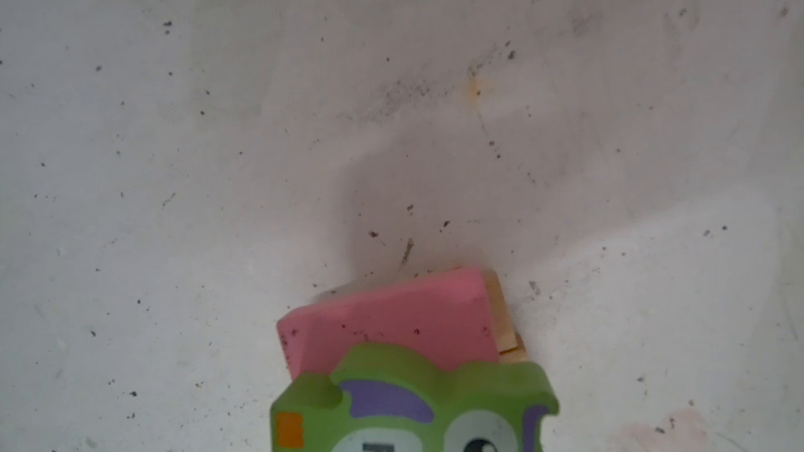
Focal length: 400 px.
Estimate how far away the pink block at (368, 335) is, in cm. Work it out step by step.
Actual size ≈ 6.0 cm
Edges: (284, 352), (490, 312)
Apparent size = √((490 - 284)² + (352 - 312)²) = 210 px
Distance = focal length · actual size / apparent size = 400 · 6.0 / 210 = 11.4 cm
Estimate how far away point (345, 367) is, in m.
0.097
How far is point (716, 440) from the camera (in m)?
0.155
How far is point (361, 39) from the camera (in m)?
0.140
